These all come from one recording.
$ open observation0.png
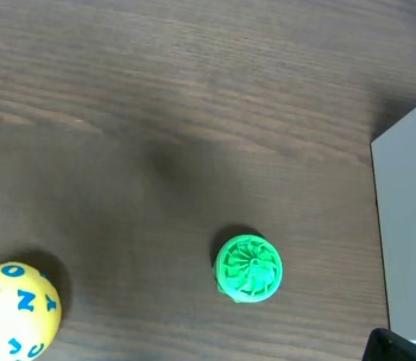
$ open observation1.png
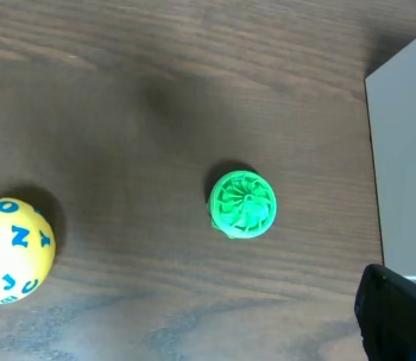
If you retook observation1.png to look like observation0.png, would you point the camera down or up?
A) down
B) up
B
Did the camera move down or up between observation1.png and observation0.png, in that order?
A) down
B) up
B
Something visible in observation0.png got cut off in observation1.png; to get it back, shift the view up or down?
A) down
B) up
B
